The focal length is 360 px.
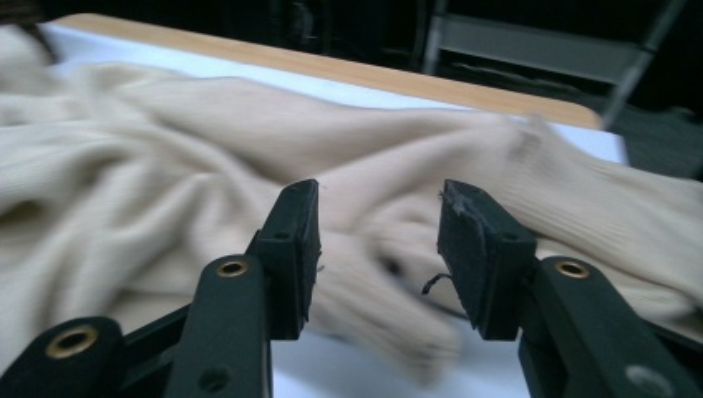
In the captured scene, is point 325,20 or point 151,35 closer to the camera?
point 151,35

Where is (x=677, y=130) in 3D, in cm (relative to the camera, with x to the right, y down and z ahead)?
(144.9, -30.4, 158.8)

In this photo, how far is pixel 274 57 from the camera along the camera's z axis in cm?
46.5

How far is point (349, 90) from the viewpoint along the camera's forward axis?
38.1cm

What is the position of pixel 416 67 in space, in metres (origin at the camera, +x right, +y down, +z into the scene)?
(0.302, -0.601, 1.643)

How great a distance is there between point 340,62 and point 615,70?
55.07 inches

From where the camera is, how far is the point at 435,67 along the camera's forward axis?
1613 millimetres

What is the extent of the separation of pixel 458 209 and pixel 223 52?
0.466 metres

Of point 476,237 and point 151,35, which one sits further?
point 151,35

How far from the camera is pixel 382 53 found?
5.394 feet

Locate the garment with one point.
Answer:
(164, 150)

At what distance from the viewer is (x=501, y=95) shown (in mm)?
411

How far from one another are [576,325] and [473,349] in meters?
0.138

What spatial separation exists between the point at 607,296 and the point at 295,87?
36.5cm

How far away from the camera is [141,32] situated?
0.519 meters

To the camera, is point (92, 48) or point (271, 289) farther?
point (92, 48)

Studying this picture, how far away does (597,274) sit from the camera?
6.7cm

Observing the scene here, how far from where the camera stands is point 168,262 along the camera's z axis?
0.181m
